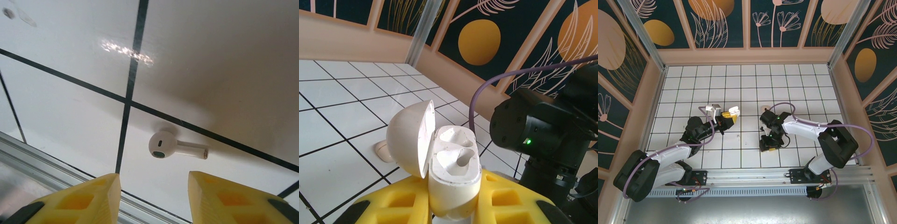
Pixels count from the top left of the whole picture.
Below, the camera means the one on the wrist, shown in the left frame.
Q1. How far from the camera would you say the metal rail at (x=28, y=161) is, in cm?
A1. ~20.6 centimeters

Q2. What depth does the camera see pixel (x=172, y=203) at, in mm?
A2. ~150 millimeters

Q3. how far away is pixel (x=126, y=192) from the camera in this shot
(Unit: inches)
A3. ~6.6 inches

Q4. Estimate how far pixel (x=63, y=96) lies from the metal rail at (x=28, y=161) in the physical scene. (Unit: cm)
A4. ~13.4 centimeters

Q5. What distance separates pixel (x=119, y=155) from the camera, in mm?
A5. ~137 millimeters

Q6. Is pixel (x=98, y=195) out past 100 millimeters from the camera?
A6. no

